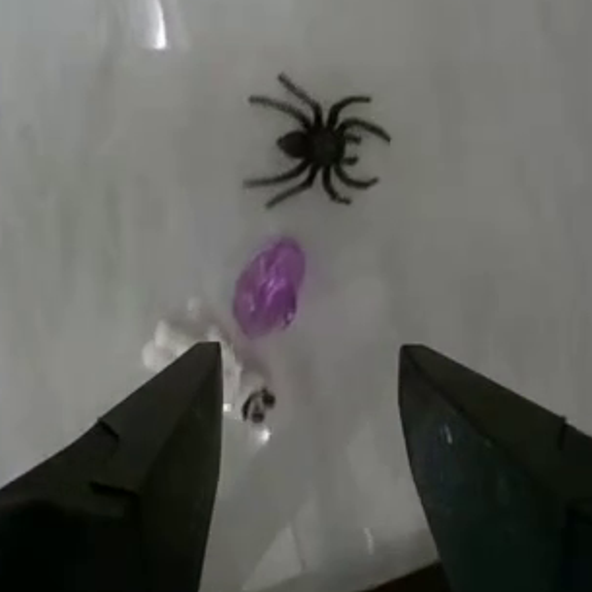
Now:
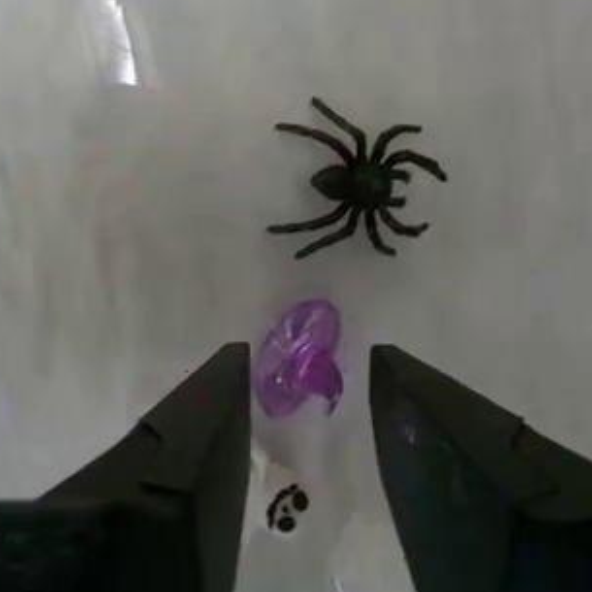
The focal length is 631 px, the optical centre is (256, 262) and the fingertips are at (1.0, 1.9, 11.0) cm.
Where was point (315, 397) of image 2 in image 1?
[283, 321]
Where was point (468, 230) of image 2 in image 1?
[414, 183]
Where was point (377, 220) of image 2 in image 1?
[332, 175]
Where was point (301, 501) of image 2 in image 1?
[269, 400]
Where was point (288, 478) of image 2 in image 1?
[259, 383]
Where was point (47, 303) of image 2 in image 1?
[67, 242]
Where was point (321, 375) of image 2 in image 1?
[288, 303]
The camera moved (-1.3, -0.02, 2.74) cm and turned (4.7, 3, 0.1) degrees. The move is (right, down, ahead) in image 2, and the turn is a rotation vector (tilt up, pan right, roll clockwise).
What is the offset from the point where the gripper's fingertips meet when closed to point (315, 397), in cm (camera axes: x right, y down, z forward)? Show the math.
Same point in image 1: (283, 321)
Lens distortion: small
Without the rotation = (283, 321) rotated by (-4.7, -3, -0.1) degrees = (250, 374)
Parallax in x = 250 − 315 = -65 px
Pixels from centre = 250 − 256 = -6 px
Depth = (focal length × move right − pixels from centre × move ahead) ÷ parallax = (631 × (-1.3) − (-6) × 2.74) ÷ (-65) = (-820.3 − (-16.44)) ÷ (-65) = -803.86 ÷ (-65) = 12.4 cm
Right of the camera = (x − centre x) × depth ÷ focal length = (315 − 256) × 12.4 ÷ 631 = 1.2 cm
Down from the camera = (y − centre y) × depth ÷ focal length = (397 − 262) × 12.4 ÷ 631 = 2.7 cm
From the fingertips = (right, down, depth) − fingertips = (1.2, 2.7, 12.4) − (1.0, 1.9, 11.0) = (0.2, 0.8, 1.4) cm
Between the fingers? maybe
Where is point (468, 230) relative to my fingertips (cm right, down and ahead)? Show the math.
Same point in image 1: (414, 183)
Lens distortion: small
Without the rotation = (414, 183) rotated by (-4.7, -3, -0.1) degrees = (378, 236)
Parallax in x = 378 − 468 = -90 px
Pixels from centre = 378 − 256 = 122 px
Depth = (focal length × move right − pixels from centre × move ahead) ÷ parallax = (631 × (-1.3) − 122 × 2.74) ÷ (-90) = (-820.3 − 334.28) ÷ (-90) = -1154.58 ÷ (-90) = 12.8 cm
Right of the camera = (x − centre x) × depth ÷ focal length = (468 − 256) × 12.8 ÷ 631 = 4.3 cm
Down from the camera = (y − centre y) × depth ÷ focal length = (230 − 262) × 12.8 ÷ 631 = -0.6 cm
From the fingertips = (right, down, depth) − fingertips = (4.3, -0.6, 12.8) − (1.0, 1.9, 11.0) = (3.3, -2.5, 1.8) cm
Between the fingers? no
